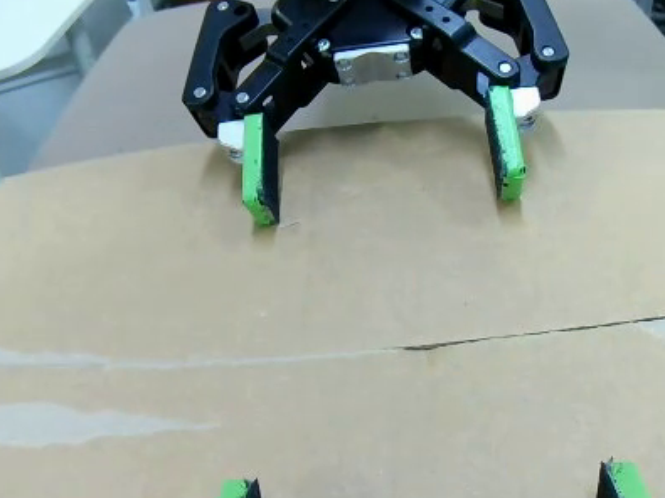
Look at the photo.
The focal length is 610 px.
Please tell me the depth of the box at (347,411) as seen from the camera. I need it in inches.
6.5 inches.
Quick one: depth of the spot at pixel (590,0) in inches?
23.4 inches.
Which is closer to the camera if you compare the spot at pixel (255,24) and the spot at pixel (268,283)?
The spot at pixel (268,283).
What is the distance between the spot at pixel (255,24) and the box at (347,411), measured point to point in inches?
6.8 inches.
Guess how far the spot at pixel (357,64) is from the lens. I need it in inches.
9.4 inches.
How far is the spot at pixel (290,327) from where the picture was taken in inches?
7.7 inches.
